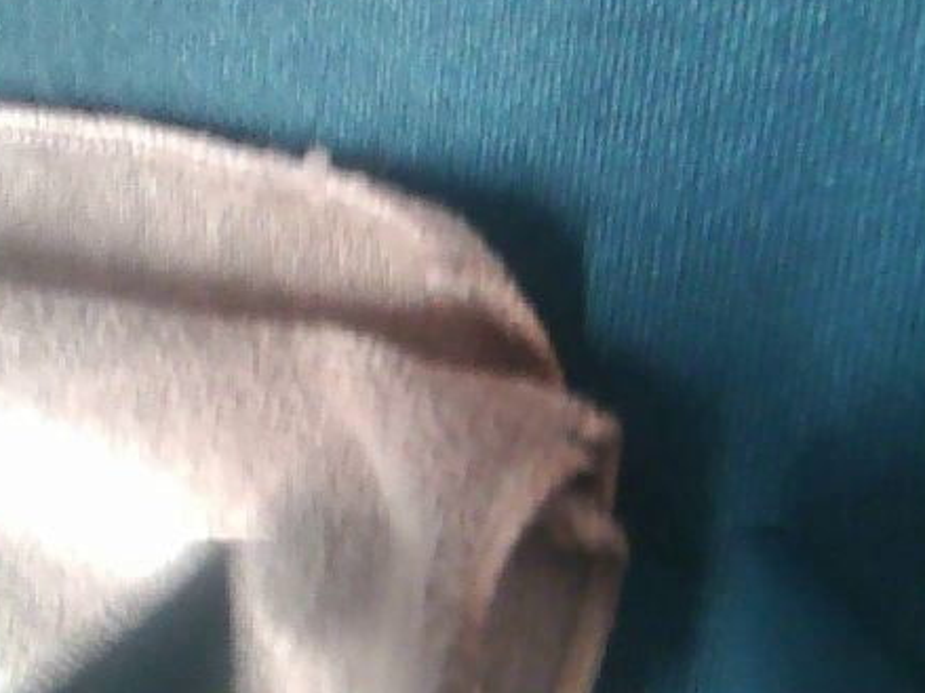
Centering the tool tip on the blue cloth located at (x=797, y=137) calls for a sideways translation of 4 centimeters to the right.
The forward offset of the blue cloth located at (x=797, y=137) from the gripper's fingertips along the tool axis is 2 centimeters.
